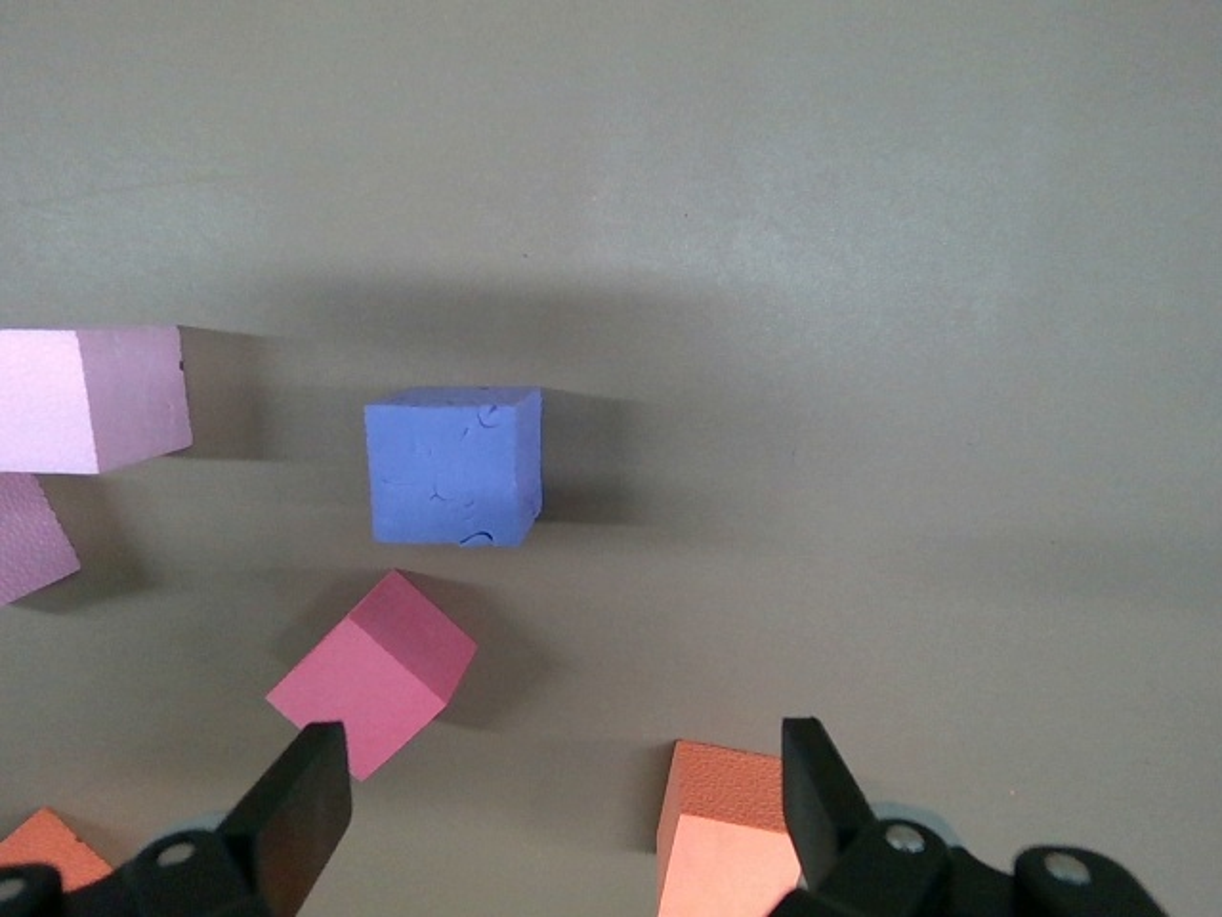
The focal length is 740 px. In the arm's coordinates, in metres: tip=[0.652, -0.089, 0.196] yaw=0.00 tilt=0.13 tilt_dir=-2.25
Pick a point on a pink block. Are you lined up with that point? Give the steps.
Pink block: pixel (384, 673)
Spot straight below the gripper: (621, 496)
Gap right in the picture ≈ -0.101 m
Gap up in the picture ≈ -0.065 m
Picture right, in the arm's axes = (cos(yaw), sin(yaw)) = (cos(0.00), sin(0.00)) = (1.000, 0.000)
Picture up, in the arm's axes = (-sin(yaw), cos(yaw)) = (0.000, 1.000)
Move = gap right × picture right + gap up × picture up = -0.101 × (1.000, 0.000) + (-0.065) × (0.000, 1.000) = (-0.101, -0.065) m
New position = tip + move = (0.652, -0.089) + (-0.101, -0.065) = (0.551, -0.154) m
Length of the move = √((-0.101)² + (-0.065)²) = 0.120 m
Lined up (within 0.02 m)? 0.120 ≥ 0.02, so no
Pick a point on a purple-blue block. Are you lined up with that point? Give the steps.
Purple-blue block: pixel (455, 453)
Spot straight below the gripper: (621, 496)
Gap right in the picture ≈ -0.063 m
Gap up in the picture ≈ 0.033 m
Picture right, in the arm's axes = (cos(yaw), sin(yaw)) = (cos(0.00), sin(0.00)) = (1.000, 0.000)
Picture up, in the arm's axes = (-sin(yaw), cos(yaw)) = (0.000, 1.000)
Move = gap right × picture right + gap up × picture up = -0.063 × (1.000, 0.000) + 0.033 × (0.000, 1.000) = (-0.063, 0.033) m
New position = tip + move = (0.652, -0.089) + (-0.063, 0.033) = (0.589, -0.056) m
Length of the move = √((-0.063)² + 0.033²) = 0.071 m
Lined up (within 0.02 m)? 0.071 ≥ 0.02, so no
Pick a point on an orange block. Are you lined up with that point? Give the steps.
Orange block: pixel (728, 860)
Spot straight below the gripper: (621, 496)
Gap right in the picture ≈ 0.050 m
Gap up in the picture ≈ -0.157 m
Picture right, in the arm's axes = (cos(yaw), sin(yaw)) = (cos(0.00), sin(0.00)) = (1.000, 0.000)
Picture up, in the arm's axes = (-sin(yaw), cos(yaw)) = (0.000, 1.000)
Move = gap right × picture right + gap up × picture up = 0.050 × (1.000, 0.000) + (-0.157) × (0.000, 1.000) = (0.050, -0.157) m
New position = tip + move = (0.652, -0.089) + (0.050, -0.157) = (0.702, -0.246) m
Length of the move = √(0.050² + (-0.157)²) = 0.165 m
Lined up (within 0.02 m)? 0.165 ≥ 0.02, so no
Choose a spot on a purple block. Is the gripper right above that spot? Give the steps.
Purple block: pixel (35, 553)
Spot straight below the gripper: (621, 496)
Gap right in the picture ≈ -0.288 m
Gap up in the picture ≈ -0.024 m
Picture right, in the arm's axes = (cos(yaw), sin(yaw)) = (cos(0.00), sin(0.00)) = (1.000, 0.000)
Picture up, in the arm's axes = (-sin(yaw), cos(yaw)) = (0.000, 1.000)
Move = gap right × picture right + gap up × picture up = -0.288 × (1.000, 0.000) + (-0.024) × (0.000, 1.000) = (-0.288, -0.024) m
New position = tip + move = (0.652, -0.089) + (-0.288, -0.024) = (0.364, -0.113) m
Length of the move = √((-0.288)² + (-0.024)²) = 0.289 m
Lined up (within 0.02 m)? 0.289 ≥ 0.02, so no
